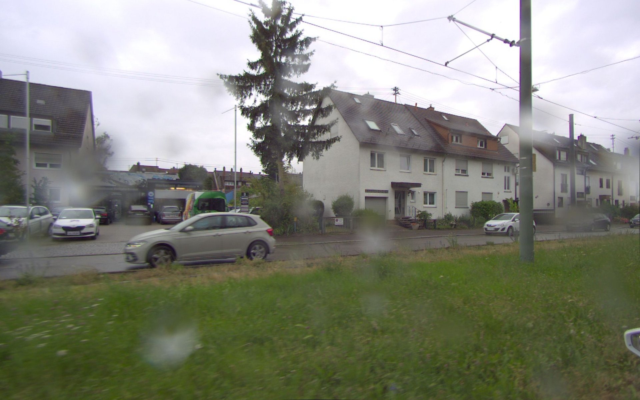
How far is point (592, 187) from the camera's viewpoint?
44328mm

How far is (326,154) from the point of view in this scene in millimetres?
29195

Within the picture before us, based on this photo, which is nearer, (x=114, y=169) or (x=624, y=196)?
(x=114, y=169)

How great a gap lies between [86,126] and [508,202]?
44.1 meters

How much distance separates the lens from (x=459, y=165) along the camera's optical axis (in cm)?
3106

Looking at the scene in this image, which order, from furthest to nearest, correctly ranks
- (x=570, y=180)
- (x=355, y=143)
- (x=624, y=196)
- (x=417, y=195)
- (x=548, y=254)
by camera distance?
(x=624, y=196) > (x=570, y=180) > (x=417, y=195) > (x=355, y=143) > (x=548, y=254)

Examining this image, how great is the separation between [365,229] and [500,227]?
8.81 m

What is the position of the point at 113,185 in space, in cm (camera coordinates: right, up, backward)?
(-1964, 155, -3087)

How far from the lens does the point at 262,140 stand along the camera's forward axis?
2042 centimetres

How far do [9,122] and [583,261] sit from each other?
39901 millimetres

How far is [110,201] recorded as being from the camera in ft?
101

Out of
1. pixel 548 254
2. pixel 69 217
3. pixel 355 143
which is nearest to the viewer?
pixel 548 254

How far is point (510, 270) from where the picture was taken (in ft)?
21.3

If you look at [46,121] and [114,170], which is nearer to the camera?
[46,121]

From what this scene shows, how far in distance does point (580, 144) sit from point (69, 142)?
65.2m

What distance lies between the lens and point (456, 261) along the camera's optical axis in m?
7.33

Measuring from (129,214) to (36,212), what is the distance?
11.3 meters

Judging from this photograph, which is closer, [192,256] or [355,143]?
[192,256]

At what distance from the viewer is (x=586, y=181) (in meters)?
43.5

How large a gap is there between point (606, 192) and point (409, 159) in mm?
35566

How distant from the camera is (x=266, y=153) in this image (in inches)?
845

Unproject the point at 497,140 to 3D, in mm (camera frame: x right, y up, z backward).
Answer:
(19524, 6660, -36663)

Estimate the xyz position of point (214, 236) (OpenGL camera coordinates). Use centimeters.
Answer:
(-296, -89, -901)
